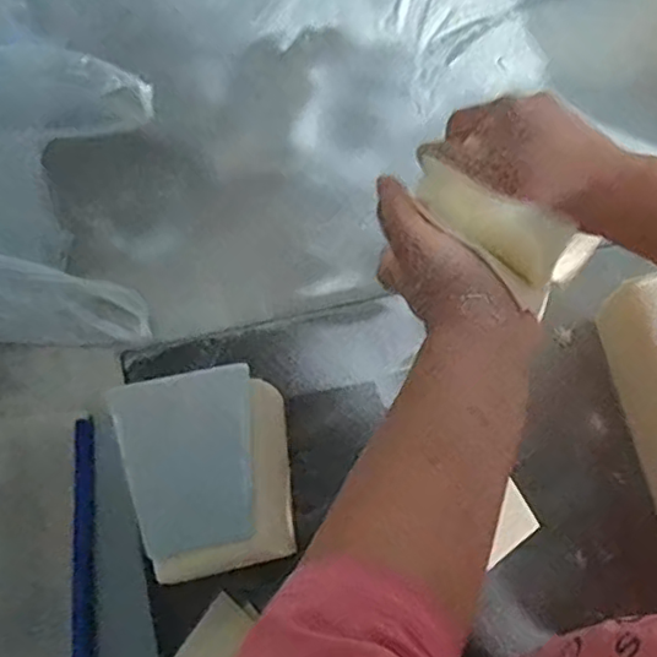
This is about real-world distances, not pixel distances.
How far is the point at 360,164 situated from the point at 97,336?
247mm

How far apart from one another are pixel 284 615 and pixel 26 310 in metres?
0.361

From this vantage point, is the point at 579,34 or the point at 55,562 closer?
the point at 55,562

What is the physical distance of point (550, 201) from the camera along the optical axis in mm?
357

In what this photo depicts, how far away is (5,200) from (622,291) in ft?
1.506

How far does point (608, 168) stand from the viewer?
1.143 feet

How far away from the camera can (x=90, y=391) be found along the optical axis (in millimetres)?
540

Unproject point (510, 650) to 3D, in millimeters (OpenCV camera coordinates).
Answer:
(122, 217, 448)

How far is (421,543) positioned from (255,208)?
36.5cm

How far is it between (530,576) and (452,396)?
21.8 cm

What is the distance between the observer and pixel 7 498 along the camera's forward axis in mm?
519

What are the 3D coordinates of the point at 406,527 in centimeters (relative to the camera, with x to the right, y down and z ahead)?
(3.3, 8.4, 28.9)

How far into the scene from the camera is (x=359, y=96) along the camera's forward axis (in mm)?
613

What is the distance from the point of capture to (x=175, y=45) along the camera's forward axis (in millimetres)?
633

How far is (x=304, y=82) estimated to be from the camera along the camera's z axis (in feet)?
2.019

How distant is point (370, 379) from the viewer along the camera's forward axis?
51.4 cm

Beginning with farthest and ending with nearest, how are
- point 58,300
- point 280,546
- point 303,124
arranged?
1. point 303,124
2. point 58,300
3. point 280,546

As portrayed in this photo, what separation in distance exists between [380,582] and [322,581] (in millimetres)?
23

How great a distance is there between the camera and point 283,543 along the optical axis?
16.78 inches

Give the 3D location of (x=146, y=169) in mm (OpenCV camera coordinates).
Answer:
(-141, -124, 593)

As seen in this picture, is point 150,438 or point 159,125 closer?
point 150,438

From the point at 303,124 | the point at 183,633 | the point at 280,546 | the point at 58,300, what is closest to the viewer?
the point at 280,546

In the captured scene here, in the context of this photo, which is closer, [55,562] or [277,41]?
[55,562]
